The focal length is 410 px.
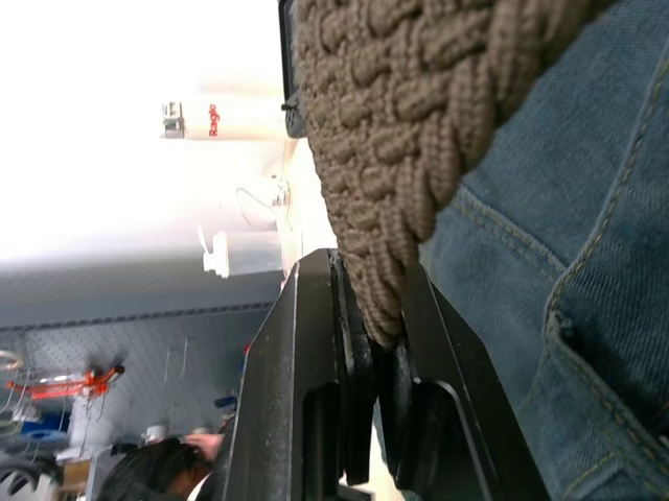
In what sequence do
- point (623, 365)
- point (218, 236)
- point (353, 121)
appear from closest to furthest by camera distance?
point (353, 121), point (623, 365), point (218, 236)

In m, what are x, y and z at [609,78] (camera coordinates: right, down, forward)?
(0.100, -0.059, 0.145)

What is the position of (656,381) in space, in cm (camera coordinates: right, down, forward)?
(9.7, 4.1, 12.0)

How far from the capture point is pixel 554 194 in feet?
0.577

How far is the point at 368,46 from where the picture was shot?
2.25 inches

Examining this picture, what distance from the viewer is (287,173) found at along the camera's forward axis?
0.839m

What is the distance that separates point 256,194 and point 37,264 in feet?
1.707

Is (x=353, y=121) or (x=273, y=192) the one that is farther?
(x=273, y=192)

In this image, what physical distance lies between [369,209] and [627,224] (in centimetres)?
12.2

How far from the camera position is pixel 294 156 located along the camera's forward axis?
0.798 metres

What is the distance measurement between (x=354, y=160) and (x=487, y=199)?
176 millimetres

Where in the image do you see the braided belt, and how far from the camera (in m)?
[418, 114], 0.054 m

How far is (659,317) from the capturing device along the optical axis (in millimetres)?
123

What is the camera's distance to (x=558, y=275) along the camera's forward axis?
0.572ft

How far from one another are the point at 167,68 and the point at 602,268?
2.203ft

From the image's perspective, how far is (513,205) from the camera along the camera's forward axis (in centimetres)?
20.1

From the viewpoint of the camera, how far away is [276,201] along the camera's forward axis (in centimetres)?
89.1

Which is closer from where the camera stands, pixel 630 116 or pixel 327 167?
pixel 327 167
